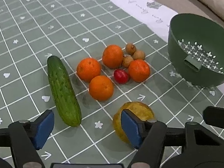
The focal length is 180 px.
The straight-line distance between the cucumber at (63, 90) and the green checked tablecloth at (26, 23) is 27.5 centimetres.
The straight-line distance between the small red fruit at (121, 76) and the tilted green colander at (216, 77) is 18.6 centimetres.
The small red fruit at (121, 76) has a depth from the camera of 34.1 centimetres.
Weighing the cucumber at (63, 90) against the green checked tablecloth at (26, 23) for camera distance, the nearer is the cucumber.
